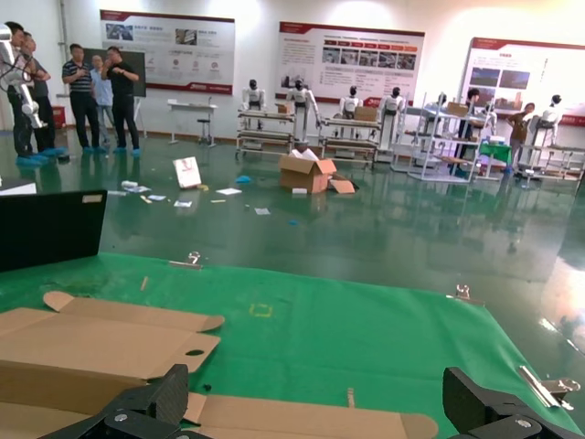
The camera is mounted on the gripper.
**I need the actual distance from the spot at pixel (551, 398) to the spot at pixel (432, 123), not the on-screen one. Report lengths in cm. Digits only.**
481.8

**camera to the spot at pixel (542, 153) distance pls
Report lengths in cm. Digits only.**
484.0

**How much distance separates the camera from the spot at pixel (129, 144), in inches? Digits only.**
201.0

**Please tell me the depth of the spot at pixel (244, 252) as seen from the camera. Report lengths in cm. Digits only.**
252.2

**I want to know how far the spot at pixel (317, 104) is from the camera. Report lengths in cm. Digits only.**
528.9

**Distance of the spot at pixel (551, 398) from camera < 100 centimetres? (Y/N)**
Y

